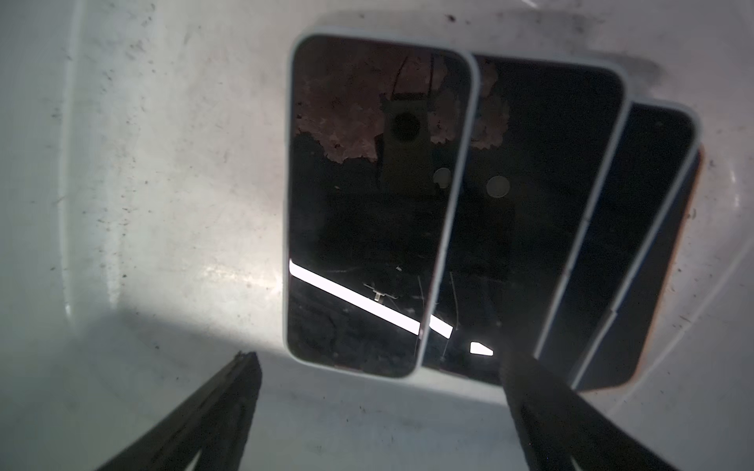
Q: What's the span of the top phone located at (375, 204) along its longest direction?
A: My estimate is 0.150 meters.
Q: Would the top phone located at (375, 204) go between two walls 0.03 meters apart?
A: No
